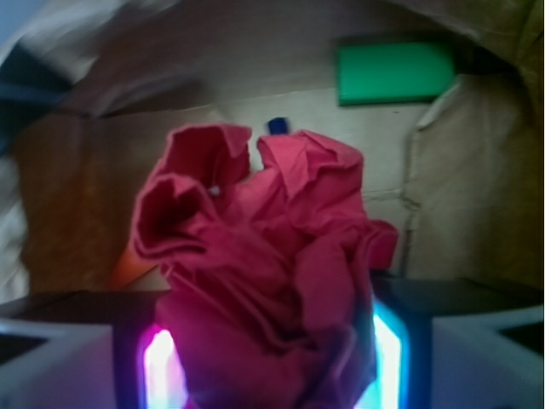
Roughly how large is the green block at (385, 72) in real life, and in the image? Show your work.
Actual span ≈ 6.2 cm
Opposite edges: (338, 75), (454, 69)
Apparent span = √((454 - 338)² + (75 - 69)²) = 116 px
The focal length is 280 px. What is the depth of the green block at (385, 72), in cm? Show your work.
Depth = focal length × actual span / apparent span = 280 × 6.2 / 116 = 15.0 cm
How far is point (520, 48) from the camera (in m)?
0.093
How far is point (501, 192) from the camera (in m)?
0.149
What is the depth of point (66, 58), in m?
0.083
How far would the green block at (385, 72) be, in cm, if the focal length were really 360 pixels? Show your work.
Depth = focal length × actual span / apparent span = 360 × 6.2 / 116 = 19.2 cm
